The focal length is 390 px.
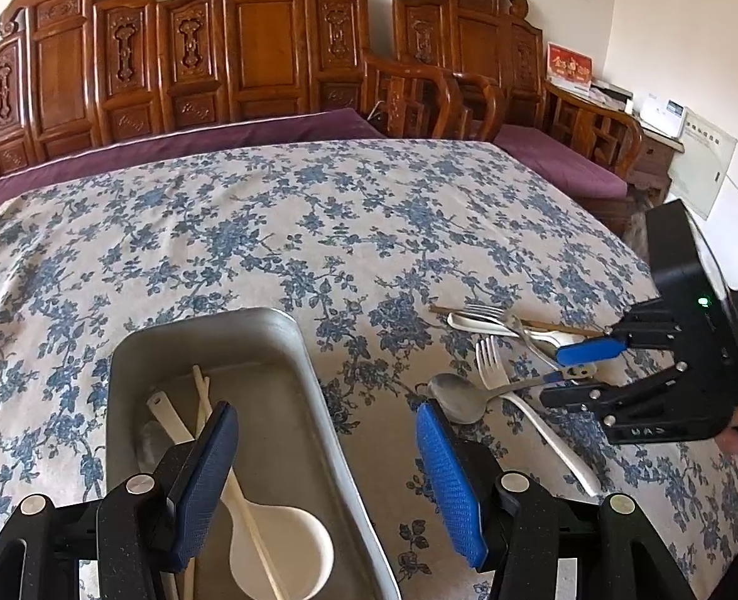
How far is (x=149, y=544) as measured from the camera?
5.8cm

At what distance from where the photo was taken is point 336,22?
105.4cm

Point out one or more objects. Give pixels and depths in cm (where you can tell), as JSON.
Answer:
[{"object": "floral tablecloth", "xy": [267, 236], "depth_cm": 40.4}, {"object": "white ladle", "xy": [279, 556], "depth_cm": 15.5}, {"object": "grey metal tray", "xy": [330, 450]}]

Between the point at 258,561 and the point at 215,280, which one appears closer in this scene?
the point at 258,561

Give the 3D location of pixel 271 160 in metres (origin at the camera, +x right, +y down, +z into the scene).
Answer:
(-0.150, -0.222, 0.571)

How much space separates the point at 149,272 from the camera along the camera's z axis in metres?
0.335

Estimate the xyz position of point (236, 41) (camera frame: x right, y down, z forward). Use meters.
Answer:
(-0.398, -0.834, 0.981)

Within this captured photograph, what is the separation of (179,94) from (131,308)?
3.396 feet

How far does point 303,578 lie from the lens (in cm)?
14.6

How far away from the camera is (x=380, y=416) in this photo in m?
0.255

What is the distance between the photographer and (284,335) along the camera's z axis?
9.84 inches

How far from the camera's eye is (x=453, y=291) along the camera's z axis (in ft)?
1.199

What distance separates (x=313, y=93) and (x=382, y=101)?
24.2cm

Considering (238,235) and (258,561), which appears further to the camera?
(238,235)

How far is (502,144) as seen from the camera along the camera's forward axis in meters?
1.056

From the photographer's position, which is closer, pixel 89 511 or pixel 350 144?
pixel 89 511

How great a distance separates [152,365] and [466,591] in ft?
0.807

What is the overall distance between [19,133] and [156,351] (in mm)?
1328
